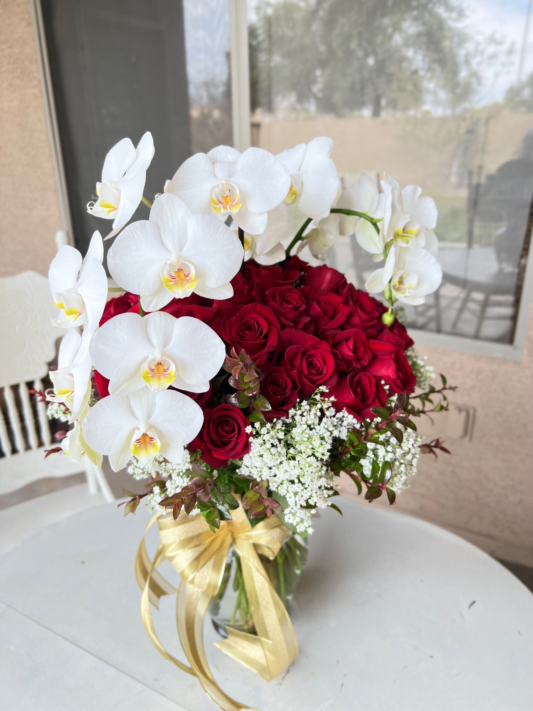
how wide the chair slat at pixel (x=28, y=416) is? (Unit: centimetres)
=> 1.3 centimetres
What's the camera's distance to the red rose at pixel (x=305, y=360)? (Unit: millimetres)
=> 542 millimetres
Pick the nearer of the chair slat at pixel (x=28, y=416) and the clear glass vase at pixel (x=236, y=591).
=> The clear glass vase
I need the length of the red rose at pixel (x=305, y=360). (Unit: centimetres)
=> 5.7 centimetres
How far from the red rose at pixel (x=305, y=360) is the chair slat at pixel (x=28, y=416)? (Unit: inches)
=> 25.5 inches
